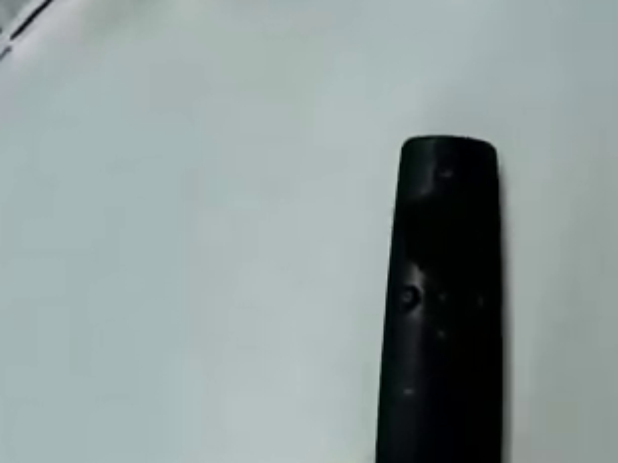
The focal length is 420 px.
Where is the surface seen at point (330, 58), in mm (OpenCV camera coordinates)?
(7, -92, 213)

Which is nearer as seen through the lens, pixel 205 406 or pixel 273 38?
pixel 205 406

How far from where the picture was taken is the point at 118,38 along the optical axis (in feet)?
1.038

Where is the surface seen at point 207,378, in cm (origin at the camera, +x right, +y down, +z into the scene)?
(-4.1, 5.3, 15.0)

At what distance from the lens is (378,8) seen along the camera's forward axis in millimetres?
228

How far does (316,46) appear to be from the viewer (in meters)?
0.222

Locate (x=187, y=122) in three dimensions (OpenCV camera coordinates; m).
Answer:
(-0.070, -0.059, 0.221)

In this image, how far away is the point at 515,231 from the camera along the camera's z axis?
5.52 inches

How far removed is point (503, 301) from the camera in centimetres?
12.8

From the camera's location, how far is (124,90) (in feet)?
0.866

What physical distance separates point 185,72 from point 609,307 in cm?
26.0

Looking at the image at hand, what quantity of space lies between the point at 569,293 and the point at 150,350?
165 mm

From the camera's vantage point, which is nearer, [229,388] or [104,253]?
[229,388]

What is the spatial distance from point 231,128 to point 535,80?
151 millimetres

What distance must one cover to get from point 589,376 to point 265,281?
0.122 metres

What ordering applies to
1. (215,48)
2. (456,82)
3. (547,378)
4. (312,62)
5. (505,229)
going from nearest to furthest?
(547,378) < (505,229) < (456,82) < (312,62) < (215,48)

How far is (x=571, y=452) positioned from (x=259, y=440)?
0.106 metres

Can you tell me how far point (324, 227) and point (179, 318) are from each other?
70mm

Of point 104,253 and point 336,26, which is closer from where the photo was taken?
point 104,253

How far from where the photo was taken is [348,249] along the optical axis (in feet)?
0.513

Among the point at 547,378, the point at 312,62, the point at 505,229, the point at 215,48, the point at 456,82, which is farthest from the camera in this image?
the point at 215,48

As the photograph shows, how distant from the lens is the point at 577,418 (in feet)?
0.341

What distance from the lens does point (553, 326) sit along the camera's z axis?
12.0cm
